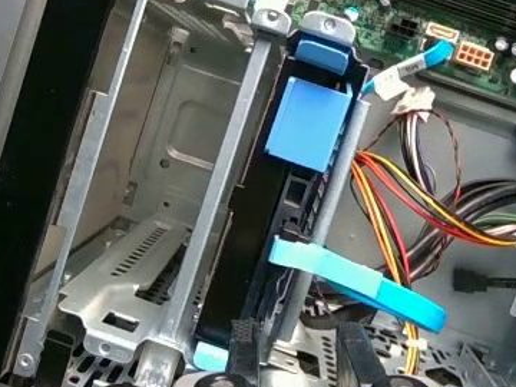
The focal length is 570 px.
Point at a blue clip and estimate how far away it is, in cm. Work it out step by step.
Location: (356, 280)
Edges: (274, 245), (445, 320)
Span in pixels = √((445 - 274)² + (320 - 245)²) = 187 px
Real span ≈ 6.1 cm
Distance = focal length · real span / span in pixels = 570 · 6.1 / 187 = 18.6 cm
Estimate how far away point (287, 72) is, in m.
0.184
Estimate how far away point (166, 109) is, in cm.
34.0
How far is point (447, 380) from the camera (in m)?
0.292
